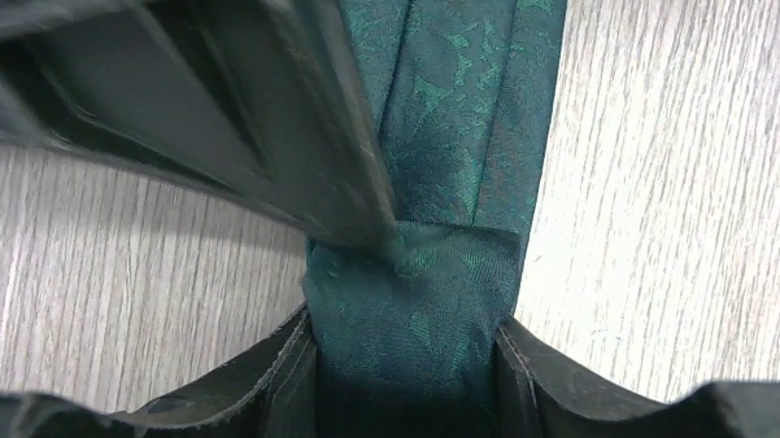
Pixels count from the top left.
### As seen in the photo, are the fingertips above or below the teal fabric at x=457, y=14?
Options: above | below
below

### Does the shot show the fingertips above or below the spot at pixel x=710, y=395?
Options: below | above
above

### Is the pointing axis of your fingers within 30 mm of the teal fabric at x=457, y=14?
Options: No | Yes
No

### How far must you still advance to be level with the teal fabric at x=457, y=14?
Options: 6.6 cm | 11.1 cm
6.6 cm

